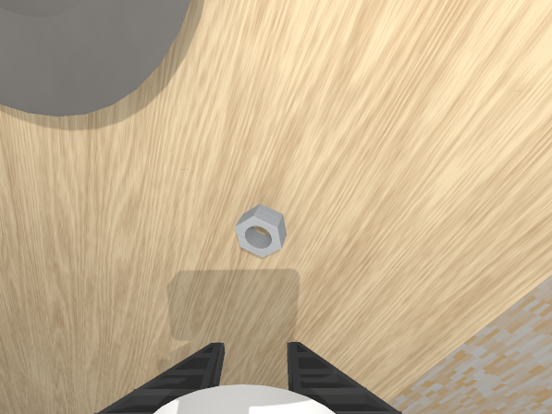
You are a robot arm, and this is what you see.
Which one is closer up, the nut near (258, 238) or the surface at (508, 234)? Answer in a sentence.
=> Measured from the camera, the closer of the nut near (258, 238) and the surface at (508, 234) is the surface at (508, 234).
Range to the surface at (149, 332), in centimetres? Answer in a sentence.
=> From the lens, the surface at (149, 332) is about 38.7 centimetres away.
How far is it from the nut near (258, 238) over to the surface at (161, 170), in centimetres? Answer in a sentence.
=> A straight line from the nut near (258, 238) to the surface at (161, 170) would be 8.9 centimetres long.
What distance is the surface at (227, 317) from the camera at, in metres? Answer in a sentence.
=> Looking through the camera, the surface at (227, 317) is about 0.336 metres away.
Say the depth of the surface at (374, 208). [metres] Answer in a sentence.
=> The range from the camera to the surface at (374, 208) is 0.232 metres.
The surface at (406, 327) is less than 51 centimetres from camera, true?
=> Yep
